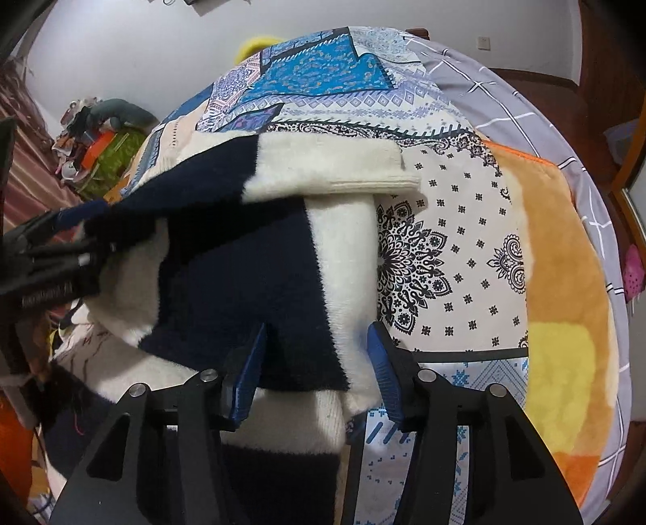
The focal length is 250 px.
Am I right that point [235, 217] is closer to the camera than point [417, 147], or not? (Y/N) Y
Give the depth of the sweater at [242, 250] relative to the camera. Answer in cm. 13.9 cm
Can you tell me whether point [266, 105] or point [477, 307] is closer to the camera? point [477, 307]
Quick one: depth of point [164, 79] (cm)? 99.1 cm
